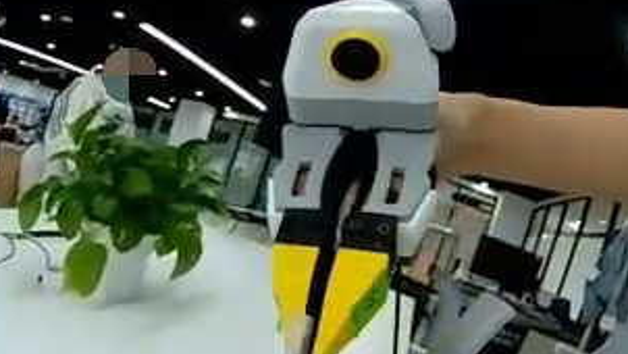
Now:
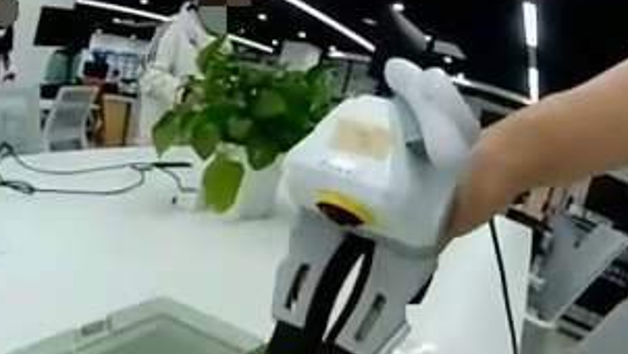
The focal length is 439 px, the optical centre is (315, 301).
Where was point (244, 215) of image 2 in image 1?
[110, 299]
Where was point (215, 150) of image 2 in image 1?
[80, 230]
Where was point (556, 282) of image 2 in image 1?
[440, 351]
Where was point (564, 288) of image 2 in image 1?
out of view
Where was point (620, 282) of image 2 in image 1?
[507, 342]
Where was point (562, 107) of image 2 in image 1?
moved
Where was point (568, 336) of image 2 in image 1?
out of view
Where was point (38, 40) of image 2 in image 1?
out of view
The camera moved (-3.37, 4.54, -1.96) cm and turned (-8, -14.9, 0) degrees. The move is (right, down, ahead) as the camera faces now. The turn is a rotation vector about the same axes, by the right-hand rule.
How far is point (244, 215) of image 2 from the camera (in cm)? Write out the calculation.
In image 1: (110, 299)
Lens distortion: too large to triangulate
Depth by eye ≈ 74.1 cm
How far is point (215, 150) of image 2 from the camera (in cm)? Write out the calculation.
In image 1: (80, 230)
Lens distortion: too large to triangulate
Depth by eye ≈ 66.9 cm
